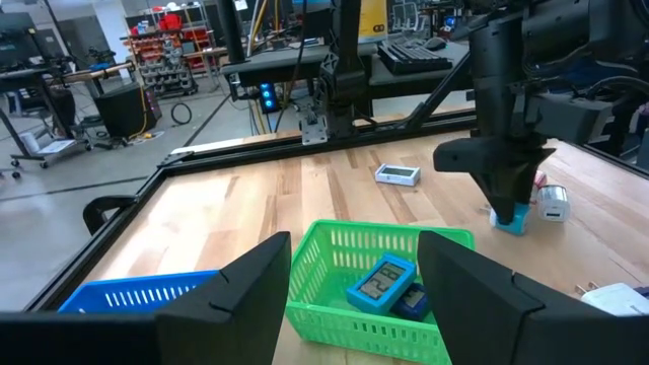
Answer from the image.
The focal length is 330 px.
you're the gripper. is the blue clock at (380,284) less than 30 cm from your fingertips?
yes
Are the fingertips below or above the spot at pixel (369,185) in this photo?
below
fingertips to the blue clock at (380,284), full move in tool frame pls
3.5 cm right, 12.1 cm down, 14.0 cm forward
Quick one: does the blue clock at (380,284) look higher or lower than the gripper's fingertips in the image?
lower
